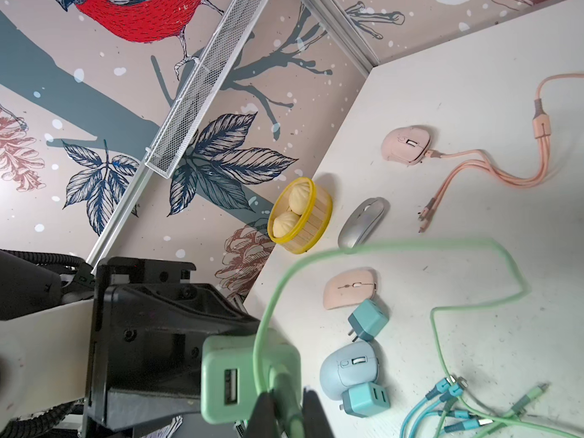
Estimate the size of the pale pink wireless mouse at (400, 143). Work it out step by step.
True size: about 8.4 cm
Opposite edges: (383, 139), (426, 149)
Apparent size = sqrt((426 - 383)^2 + (149 - 139)^2) = 44 px
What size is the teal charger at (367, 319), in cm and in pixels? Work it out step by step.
True size: about 5.0 cm
Opposite edges: (355, 333), (379, 307)
Apparent size = sqrt((379 - 355)^2 + (333 - 307)^2) = 35 px
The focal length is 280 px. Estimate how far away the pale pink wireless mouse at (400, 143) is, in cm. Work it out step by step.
Depth = focal length * true size / apparent size = 280 * 8.4 / 44 = 53.5 cm
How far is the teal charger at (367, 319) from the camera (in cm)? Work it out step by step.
Depth = focal length * true size / apparent size = 280 * 5.0 / 35 = 40.0 cm
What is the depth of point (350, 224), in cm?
53.9
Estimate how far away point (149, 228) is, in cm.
70.7
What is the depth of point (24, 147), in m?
0.57
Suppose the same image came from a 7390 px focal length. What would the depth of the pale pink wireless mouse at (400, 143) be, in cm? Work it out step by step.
Depth = focal length * true size / apparent size = 7390 * 8.4 / 44 = 1410.8 cm
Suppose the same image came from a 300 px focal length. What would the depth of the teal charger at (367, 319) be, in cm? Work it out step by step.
Depth = focal length * true size / apparent size = 300 * 5.0 / 35 = 42.9 cm
